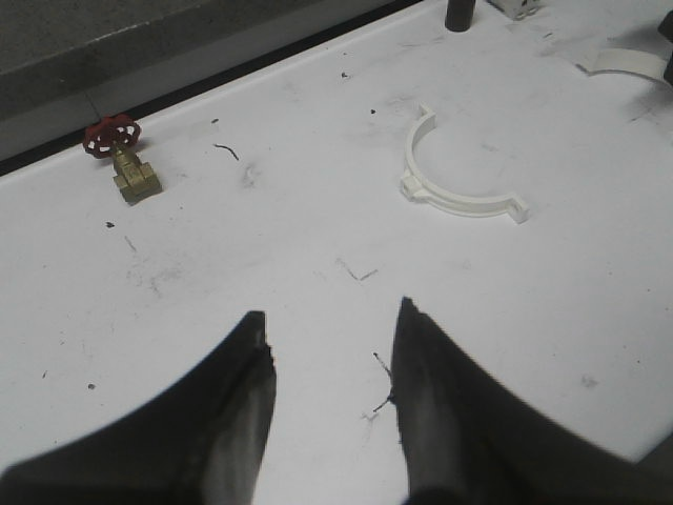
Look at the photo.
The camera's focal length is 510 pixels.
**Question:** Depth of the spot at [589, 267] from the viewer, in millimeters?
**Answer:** 410

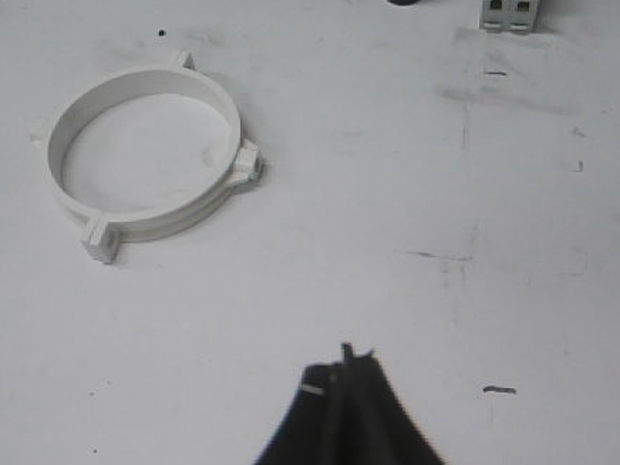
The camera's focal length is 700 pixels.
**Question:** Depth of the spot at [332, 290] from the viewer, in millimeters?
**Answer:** 375

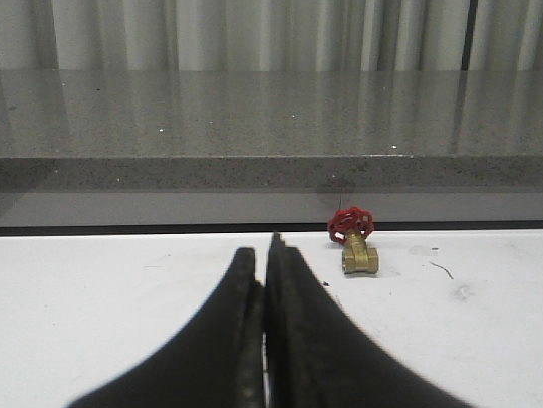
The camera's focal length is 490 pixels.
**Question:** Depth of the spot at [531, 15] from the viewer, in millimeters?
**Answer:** 1106

